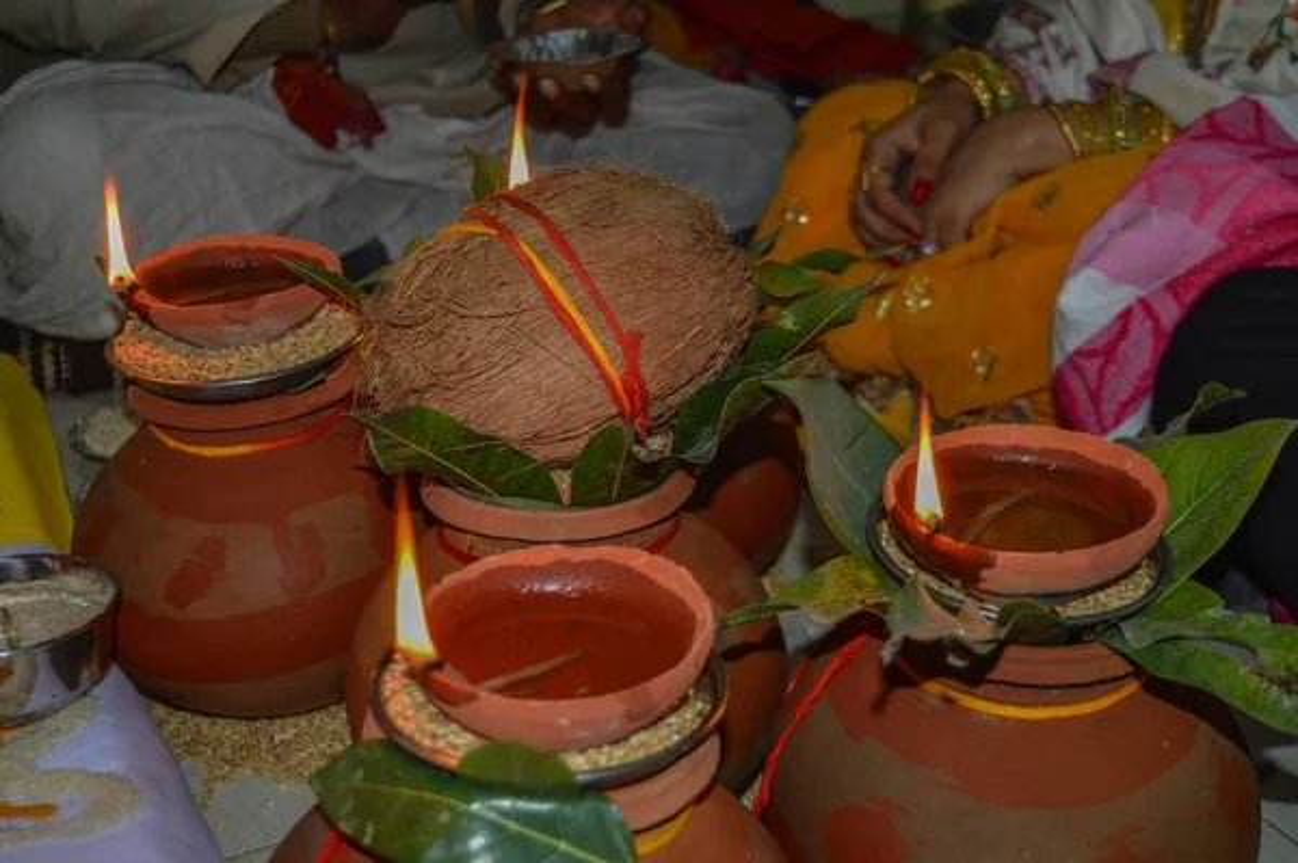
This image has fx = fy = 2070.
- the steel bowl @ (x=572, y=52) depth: 1.311 m.
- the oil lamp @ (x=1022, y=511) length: 0.100 m.
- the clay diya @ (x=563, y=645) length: 0.099 m.
